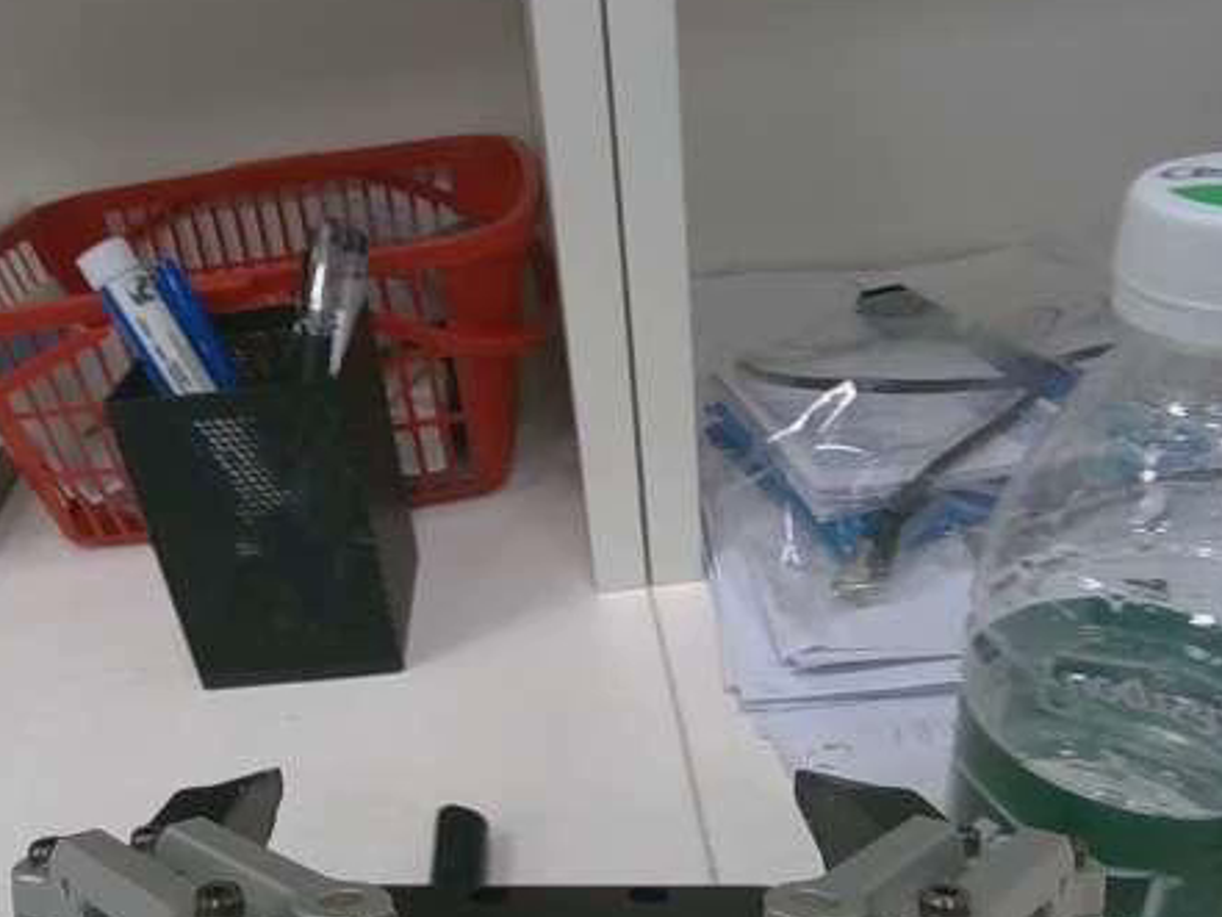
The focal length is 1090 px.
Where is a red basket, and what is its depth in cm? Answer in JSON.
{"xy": [450, 203], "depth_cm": 53.2}
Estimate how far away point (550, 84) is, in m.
0.298
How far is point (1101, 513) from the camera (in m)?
0.170
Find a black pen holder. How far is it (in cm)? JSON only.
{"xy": [270, 480], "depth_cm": 33.0}
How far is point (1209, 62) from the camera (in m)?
0.517
